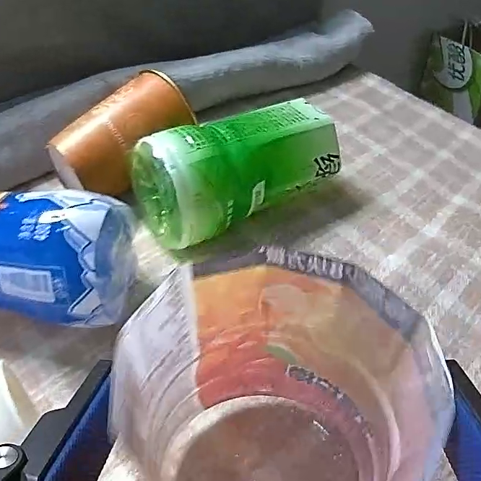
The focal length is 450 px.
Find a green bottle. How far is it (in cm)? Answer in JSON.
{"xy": [198, 178], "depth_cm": 21.7}
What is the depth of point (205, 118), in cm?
36.1
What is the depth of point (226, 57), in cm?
35.2
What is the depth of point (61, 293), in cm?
17.3
